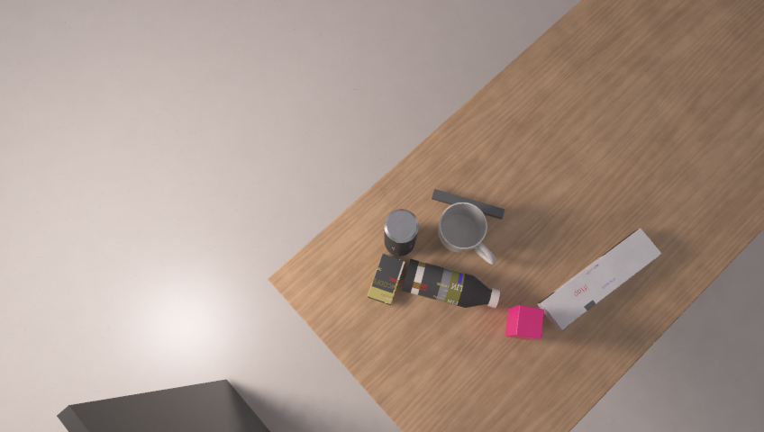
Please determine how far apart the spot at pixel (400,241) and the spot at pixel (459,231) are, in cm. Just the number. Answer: 17.2
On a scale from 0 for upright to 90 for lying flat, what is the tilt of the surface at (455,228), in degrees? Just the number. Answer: 90
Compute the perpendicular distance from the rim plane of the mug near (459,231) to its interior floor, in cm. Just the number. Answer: 6.1
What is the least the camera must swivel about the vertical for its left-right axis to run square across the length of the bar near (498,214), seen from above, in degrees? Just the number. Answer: 71
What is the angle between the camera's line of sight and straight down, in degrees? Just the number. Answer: 13
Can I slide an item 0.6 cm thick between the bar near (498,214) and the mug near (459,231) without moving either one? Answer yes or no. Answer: yes
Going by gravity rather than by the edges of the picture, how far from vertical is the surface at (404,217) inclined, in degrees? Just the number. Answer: 89
